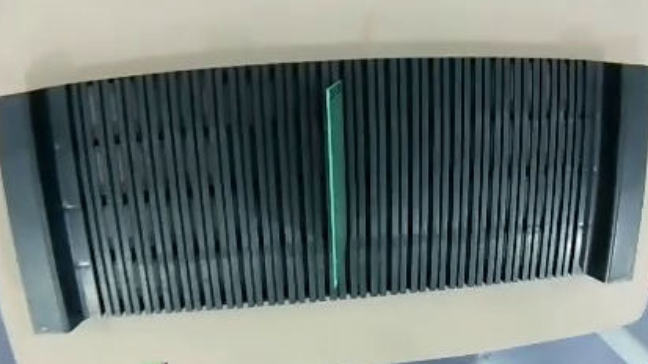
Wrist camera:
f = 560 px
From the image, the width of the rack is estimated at 18 cm.
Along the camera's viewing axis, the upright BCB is 39 cm out.
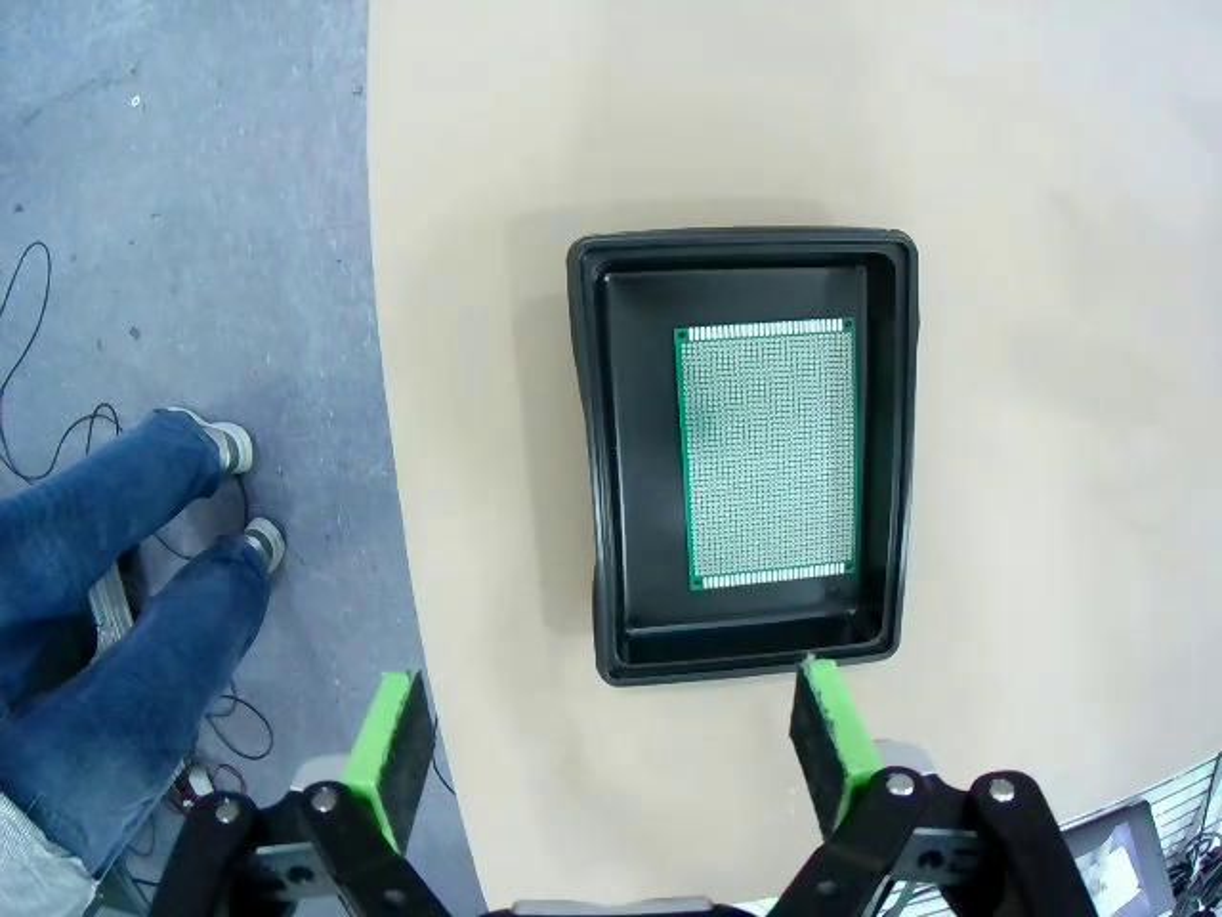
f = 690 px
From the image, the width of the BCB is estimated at 8 cm.
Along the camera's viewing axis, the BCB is 30 cm out.
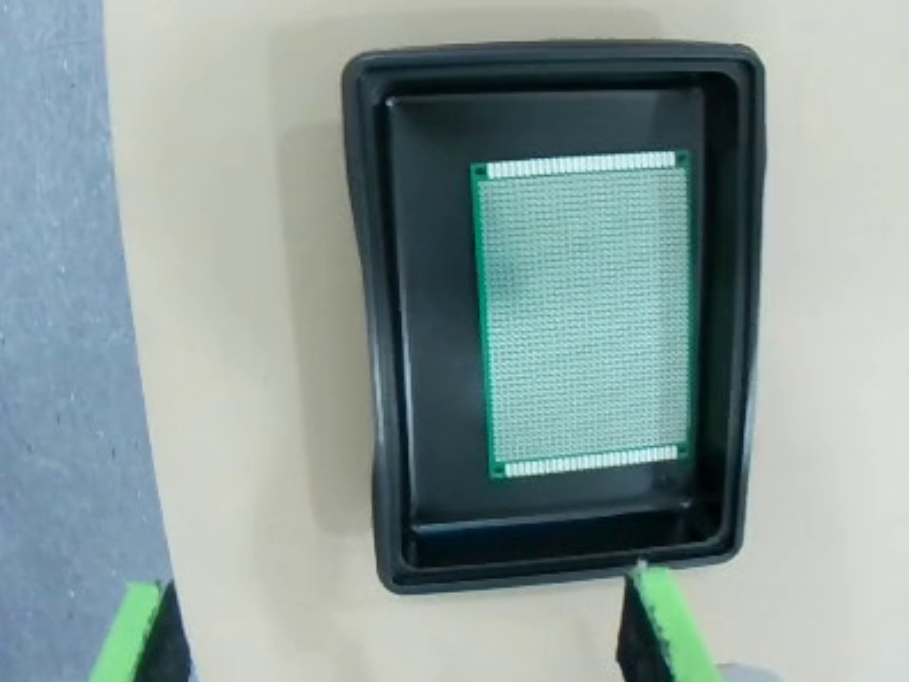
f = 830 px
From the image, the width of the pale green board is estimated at 8 cm.
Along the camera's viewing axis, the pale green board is 30 cm out.
